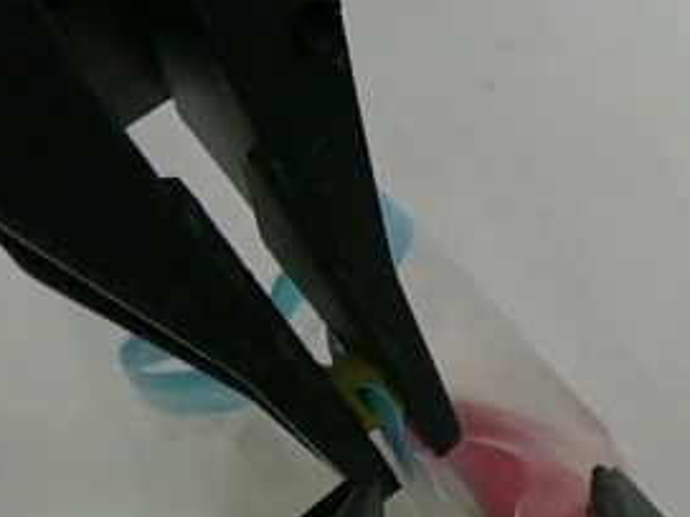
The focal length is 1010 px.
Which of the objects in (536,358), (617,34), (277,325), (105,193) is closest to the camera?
(105,193)

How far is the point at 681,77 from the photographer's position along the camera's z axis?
41.5 centimetres

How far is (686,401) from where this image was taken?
0.351 meters

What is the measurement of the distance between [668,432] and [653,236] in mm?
80

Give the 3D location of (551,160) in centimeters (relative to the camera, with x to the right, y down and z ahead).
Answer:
(8.4, -4.0, 40.7)

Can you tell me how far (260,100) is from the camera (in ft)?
0.437

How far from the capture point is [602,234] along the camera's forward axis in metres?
0.388

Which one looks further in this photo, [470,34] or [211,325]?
[470,34]

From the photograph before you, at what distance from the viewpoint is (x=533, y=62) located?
1.412ft

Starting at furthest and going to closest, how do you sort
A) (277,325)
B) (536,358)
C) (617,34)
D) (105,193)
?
1. (617,34)
2. (536,358)
3. (277,325)
4. (105,193)

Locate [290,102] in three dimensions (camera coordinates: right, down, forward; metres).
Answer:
(-0.007, -0.020, 0.135)

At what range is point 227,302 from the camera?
0.468 ft

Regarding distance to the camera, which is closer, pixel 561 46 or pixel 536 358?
pixel 536 358

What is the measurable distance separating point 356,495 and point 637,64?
33.2 centimetres

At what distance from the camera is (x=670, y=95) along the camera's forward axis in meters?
0.412

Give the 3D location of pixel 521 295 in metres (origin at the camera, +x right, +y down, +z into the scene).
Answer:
(0.068, 0.014, 0.383)

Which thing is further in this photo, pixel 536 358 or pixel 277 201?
pixel 536 358

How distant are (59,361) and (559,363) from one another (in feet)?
0.629

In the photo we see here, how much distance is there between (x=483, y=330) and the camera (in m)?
0.379

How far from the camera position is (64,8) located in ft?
0.445

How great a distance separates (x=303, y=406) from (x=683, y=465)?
23.0cm

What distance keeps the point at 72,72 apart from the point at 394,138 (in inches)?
12.35

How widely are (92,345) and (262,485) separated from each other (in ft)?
0.295
